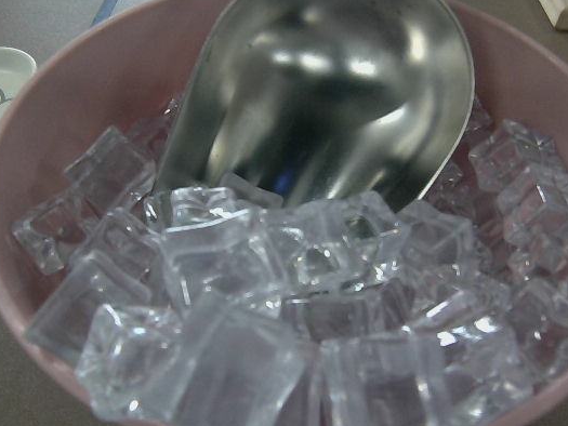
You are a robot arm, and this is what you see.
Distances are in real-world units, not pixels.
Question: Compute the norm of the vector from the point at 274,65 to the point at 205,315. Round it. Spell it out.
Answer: thirteen centimetres

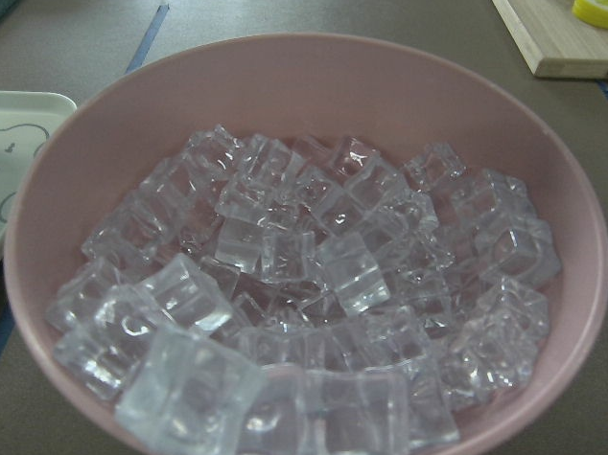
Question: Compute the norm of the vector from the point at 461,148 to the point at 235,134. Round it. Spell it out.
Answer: twelve centimetres

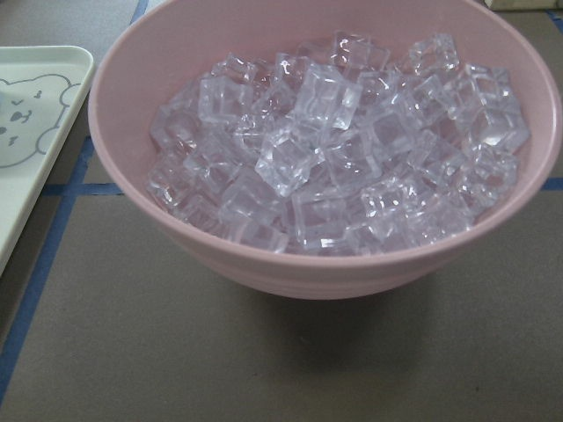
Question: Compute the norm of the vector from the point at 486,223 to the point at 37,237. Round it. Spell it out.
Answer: twenty-four centimetres

